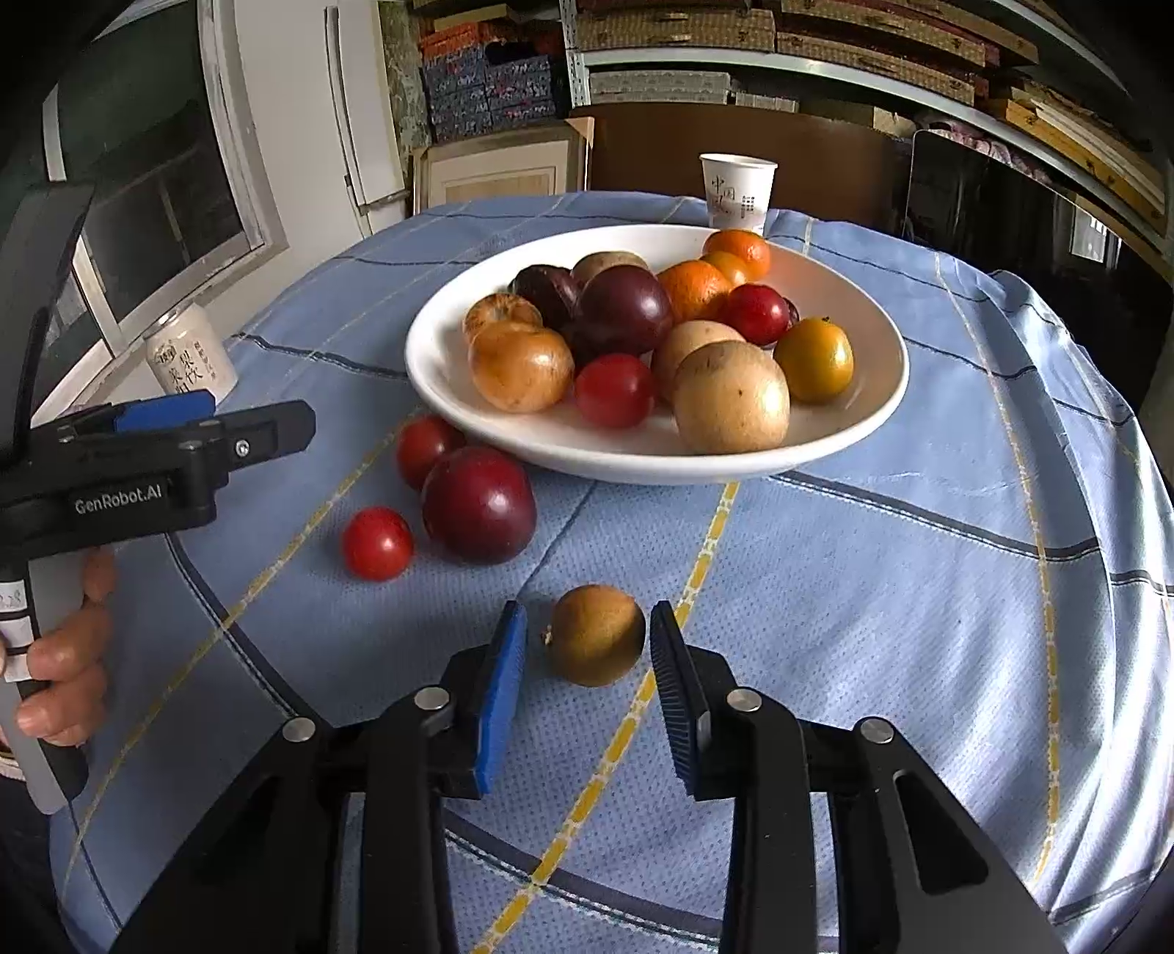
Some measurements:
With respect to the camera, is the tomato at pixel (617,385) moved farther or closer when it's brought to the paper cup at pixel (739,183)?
farther
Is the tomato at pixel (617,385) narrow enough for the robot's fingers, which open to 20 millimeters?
No
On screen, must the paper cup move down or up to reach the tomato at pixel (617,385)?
down
